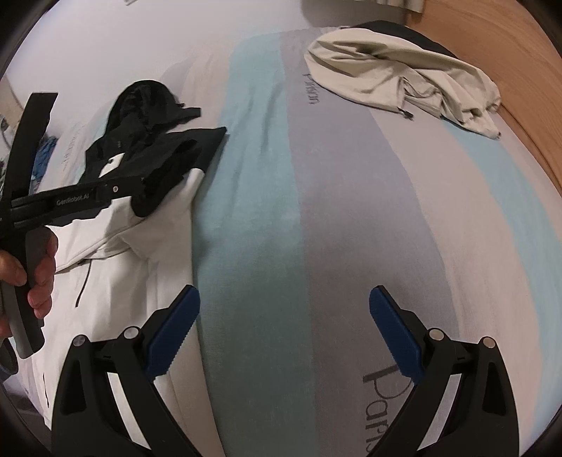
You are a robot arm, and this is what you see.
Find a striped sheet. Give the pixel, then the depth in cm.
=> (316, 211), 24.6 cm
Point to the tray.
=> Tray not visible.
